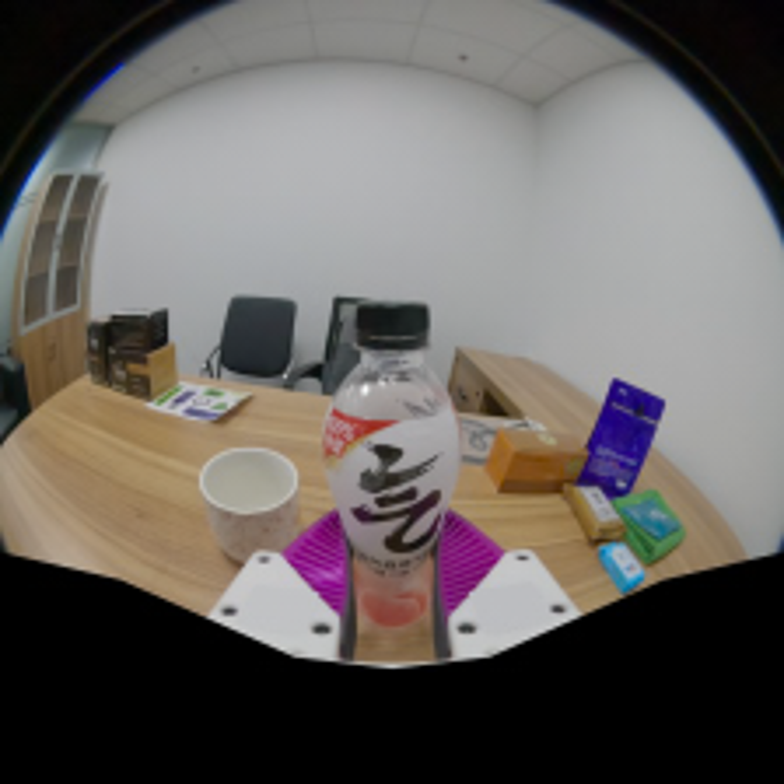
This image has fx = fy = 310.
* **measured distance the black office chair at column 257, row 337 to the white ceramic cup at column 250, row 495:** 126 cm
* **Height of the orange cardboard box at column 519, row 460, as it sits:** 8 cm
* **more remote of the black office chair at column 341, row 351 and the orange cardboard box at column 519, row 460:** The black office chair
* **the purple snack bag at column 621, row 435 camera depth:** 40 cm
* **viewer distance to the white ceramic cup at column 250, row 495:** 27 cm
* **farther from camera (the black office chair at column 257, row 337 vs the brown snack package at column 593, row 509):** The black office chair
